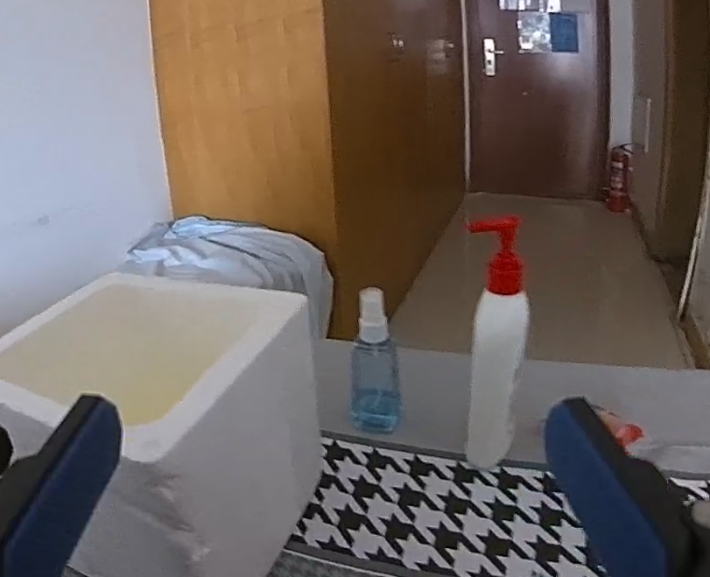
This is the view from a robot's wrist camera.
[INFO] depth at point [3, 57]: 99 centimetres.
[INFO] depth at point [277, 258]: 144 centimetres.
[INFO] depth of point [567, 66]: 327 centimetres.
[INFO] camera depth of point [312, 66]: 136 centimetres.
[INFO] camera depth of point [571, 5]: 308 centimetres.
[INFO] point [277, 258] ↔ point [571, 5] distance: 298 centimetres.
